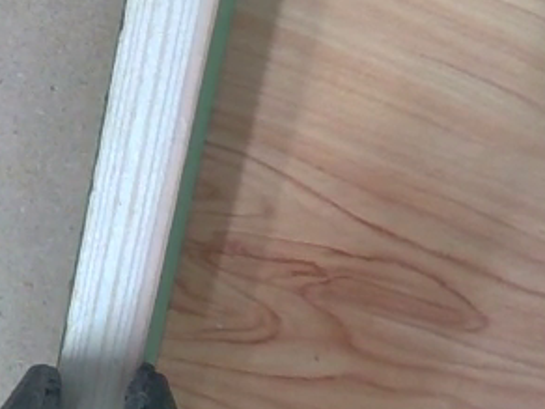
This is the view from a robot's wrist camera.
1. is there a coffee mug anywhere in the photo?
no, there's no coffee mug in view.
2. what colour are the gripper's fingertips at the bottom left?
dark grey or black
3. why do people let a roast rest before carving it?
resting helps the meat hold on to its juices when it's cut.
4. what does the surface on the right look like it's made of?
wood, or something with a wood-grain finish
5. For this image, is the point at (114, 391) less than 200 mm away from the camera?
yes
